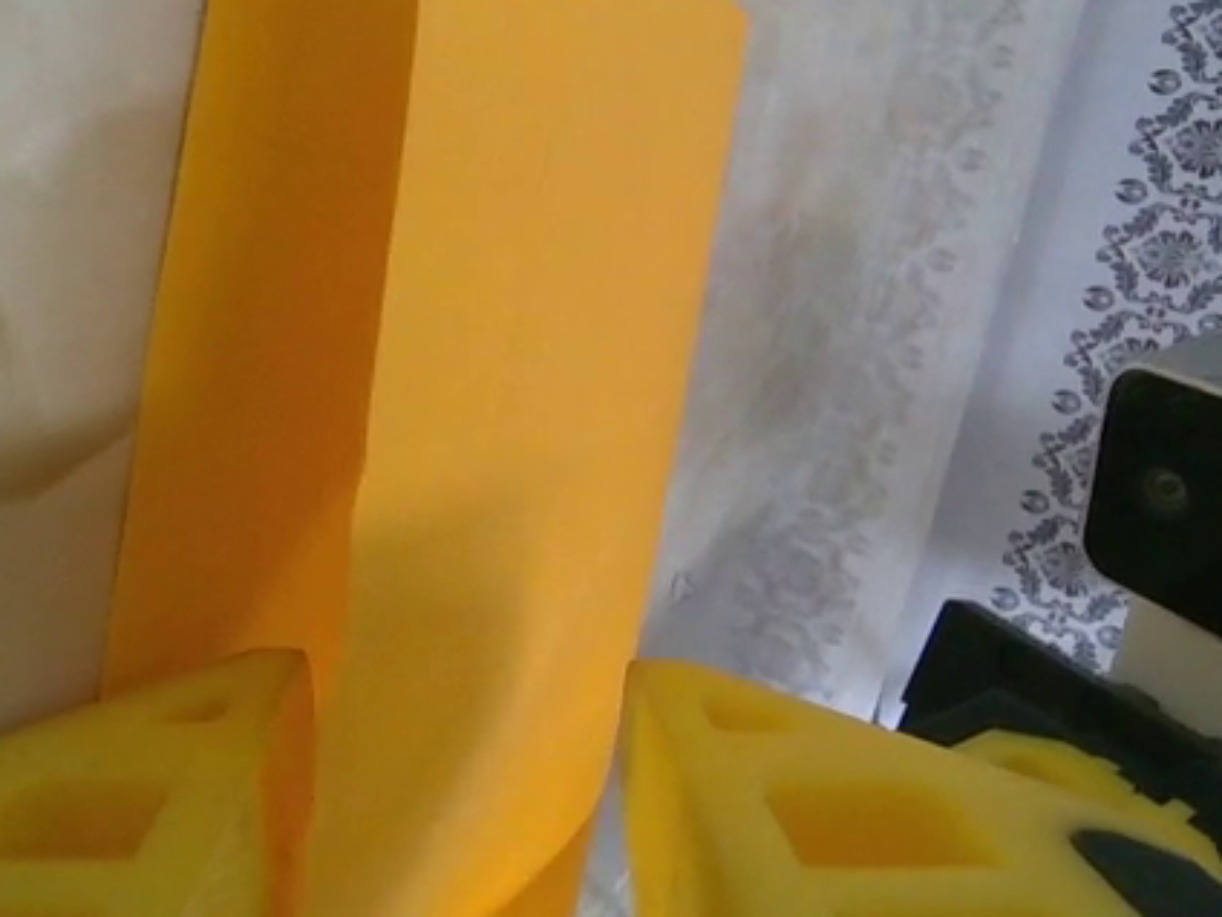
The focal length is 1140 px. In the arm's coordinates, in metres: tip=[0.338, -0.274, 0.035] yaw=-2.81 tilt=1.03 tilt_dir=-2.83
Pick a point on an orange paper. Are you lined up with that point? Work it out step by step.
Orange paper: at (462, 102)
Where the gripper would land if lowered vertically: (365, 663)
Error right in the picture ≈ 0.019 m
Error up in the picture ≈ 0.045 m
Picture right, in the arm's axes = (cos(yaw), sin(yaw)) = (cos(-2.81), sin(-2.81)) = (-0.946, -0.326)
Picture up, in the arm's axes = (-sin(yaw), cos(yaw)) = (0.326, -0.946)
Move = error right · picture right + error up · picture up = 0.019 · (-0.946, -0.326) + 0.045 · (0.326, -0.946) = (-0.003, -0.049) m
Goal = tip + move = (0.338, -0.274) + (-0.003, -0.049) = (0.335, -0.323) m
Length of the move = √((-0.003)² + (-0.049)²) = 0.049 m
Lined up (within 0.02 m)? 0.049 ≥ 0.02, so no
